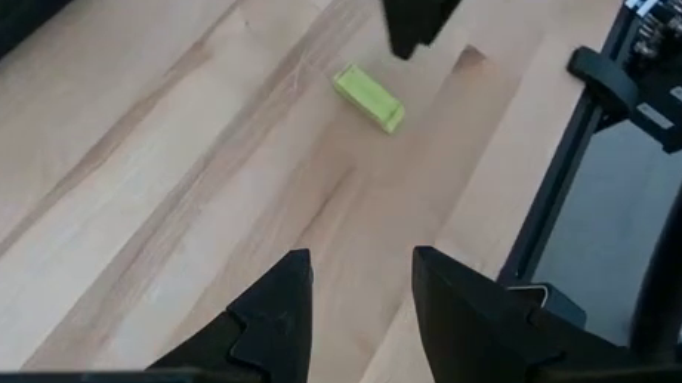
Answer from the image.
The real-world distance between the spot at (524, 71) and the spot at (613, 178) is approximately 1.312 metres.
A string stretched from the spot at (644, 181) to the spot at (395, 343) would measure 1.537 metres.
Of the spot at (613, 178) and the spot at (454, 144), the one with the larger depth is the spot at (613, 178).
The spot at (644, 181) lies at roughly 1.507 metres from the camera.
